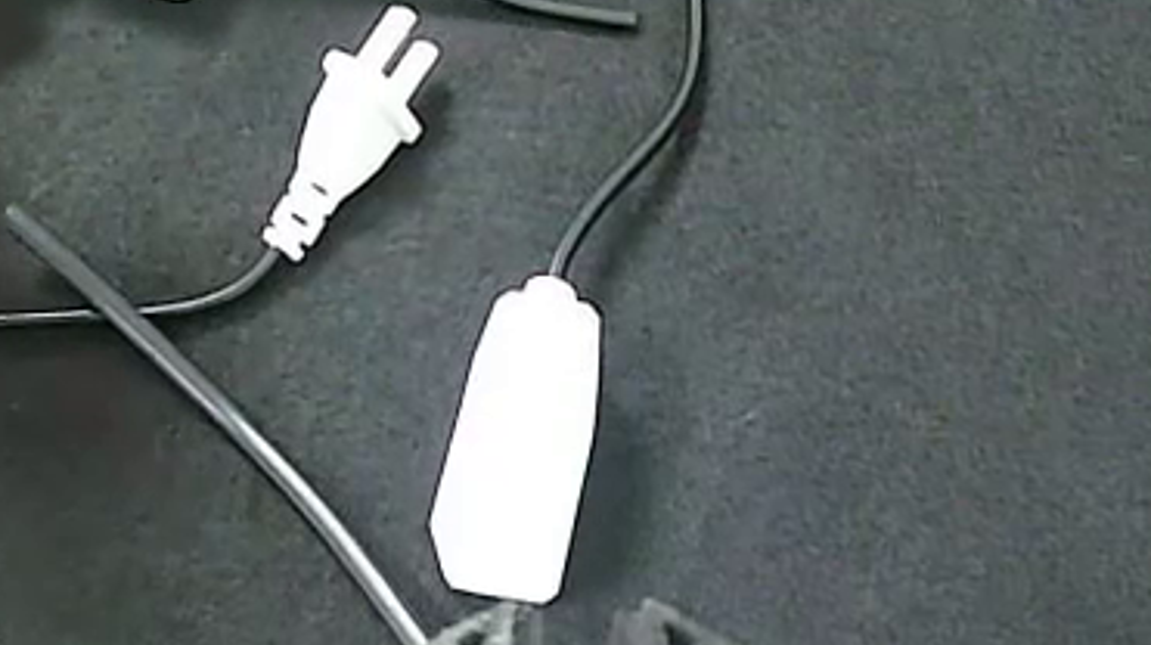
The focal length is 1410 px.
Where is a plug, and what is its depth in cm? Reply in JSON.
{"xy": [358, 122], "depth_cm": 27.3}
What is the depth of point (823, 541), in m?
0.253
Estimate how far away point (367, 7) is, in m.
0.294
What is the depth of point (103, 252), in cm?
27.5
